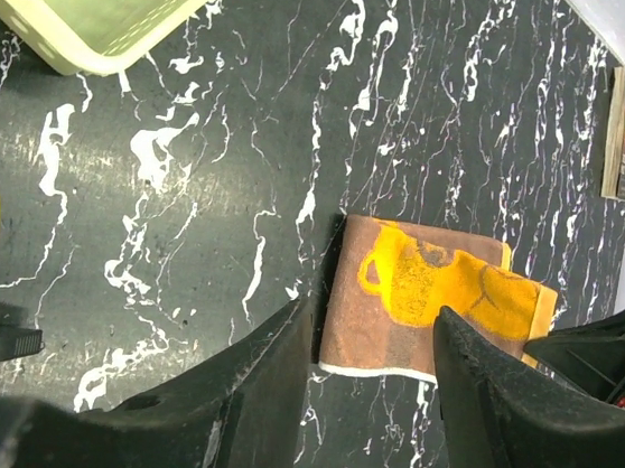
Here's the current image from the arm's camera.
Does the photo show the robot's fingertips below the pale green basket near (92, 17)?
Yes.
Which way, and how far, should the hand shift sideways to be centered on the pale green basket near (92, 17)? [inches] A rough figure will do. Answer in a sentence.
I need to move sideways to line up with the pale green basket, and the move is 6 inches to the left.
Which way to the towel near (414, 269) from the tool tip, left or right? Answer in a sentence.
The towel is positioned to the gripper's right.
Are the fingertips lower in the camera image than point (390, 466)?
No.
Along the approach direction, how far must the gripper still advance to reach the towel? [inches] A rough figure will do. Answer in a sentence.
The approach-axis offset between the TCP and the towel is 8 inches.
